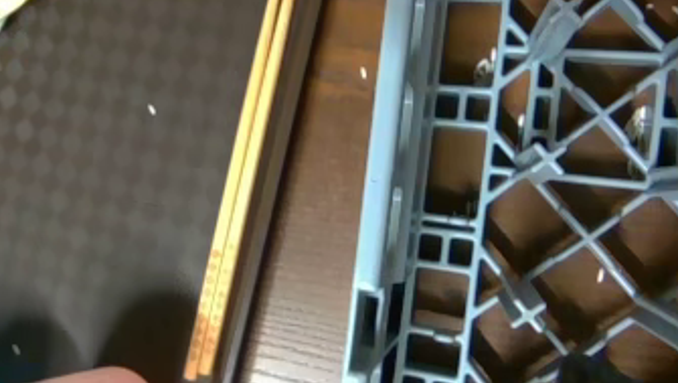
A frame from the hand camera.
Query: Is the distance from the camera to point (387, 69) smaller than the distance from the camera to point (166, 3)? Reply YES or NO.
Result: YES
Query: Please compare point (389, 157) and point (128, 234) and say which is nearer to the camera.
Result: point (389, 157)
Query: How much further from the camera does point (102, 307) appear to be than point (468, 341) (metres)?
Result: 0.048
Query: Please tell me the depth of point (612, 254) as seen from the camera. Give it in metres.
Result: 0.317
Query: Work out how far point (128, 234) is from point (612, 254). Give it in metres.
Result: 0.242
